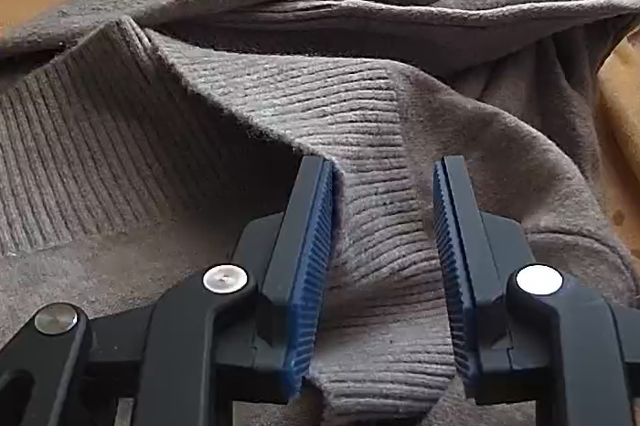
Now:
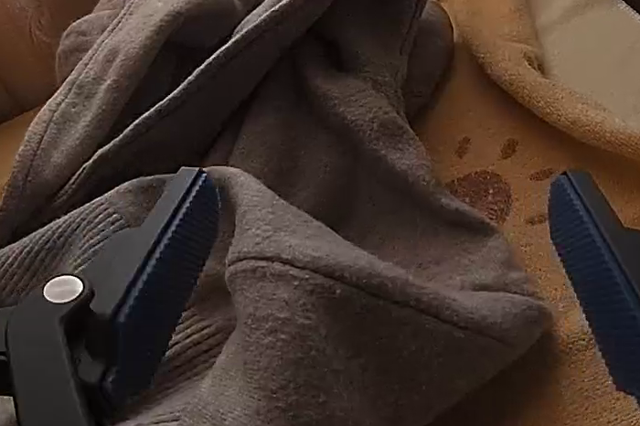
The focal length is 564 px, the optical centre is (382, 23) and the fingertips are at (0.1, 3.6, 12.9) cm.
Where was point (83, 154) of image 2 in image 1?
out of view
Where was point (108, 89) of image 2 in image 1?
out of view
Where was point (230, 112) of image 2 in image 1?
[495, 58]
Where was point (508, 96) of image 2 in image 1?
[634, 177]
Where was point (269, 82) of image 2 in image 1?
[523, 52]
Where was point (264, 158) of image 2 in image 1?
[514, 120]
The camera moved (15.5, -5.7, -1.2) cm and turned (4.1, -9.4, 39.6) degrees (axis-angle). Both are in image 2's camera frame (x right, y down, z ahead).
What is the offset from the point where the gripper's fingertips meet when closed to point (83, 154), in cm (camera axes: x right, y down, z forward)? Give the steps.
In image 1: out of view, so can't triangulate
Estimated depth: about 24.2 cm
Right of the camera: about -14.6 cm
Down from the camera: about 6.4 cm
From the fingertips = (right, down, depth) - fingertips = (-14.6, 6.4, 24.2) - (0.1, 3.6, 12.9) = (-14.7, 2.8, 11.3) cm
Is that point where the fingertips would close? no
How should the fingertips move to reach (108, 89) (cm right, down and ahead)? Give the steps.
In image 1: out of view, so can't triangulate
Estimated depth: about 26.1 cm
Right of the camera: about -13.9 cm
Down from the camera: about 3.3 cm
From the fingertips = (right, down, depth) - fingertips = (-13.9, 3.3, 26.1) - (0.1, 3.6, 12.9) = (-14.0, -0.3, 13.2) cm
Is that point where the fingertips would close? no
